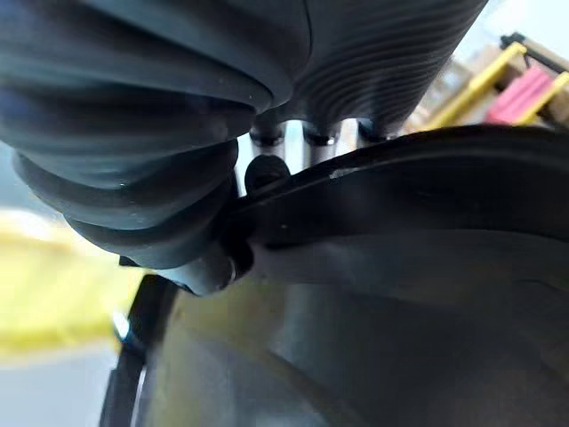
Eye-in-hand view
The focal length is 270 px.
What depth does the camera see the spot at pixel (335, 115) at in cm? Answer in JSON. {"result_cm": 9.0}
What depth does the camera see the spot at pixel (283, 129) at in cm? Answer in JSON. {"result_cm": 10.8}
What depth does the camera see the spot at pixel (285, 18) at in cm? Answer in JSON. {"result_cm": 4.7}
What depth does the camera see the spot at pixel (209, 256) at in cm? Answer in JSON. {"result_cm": 8.1}
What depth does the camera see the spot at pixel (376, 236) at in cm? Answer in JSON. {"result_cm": 8.1}
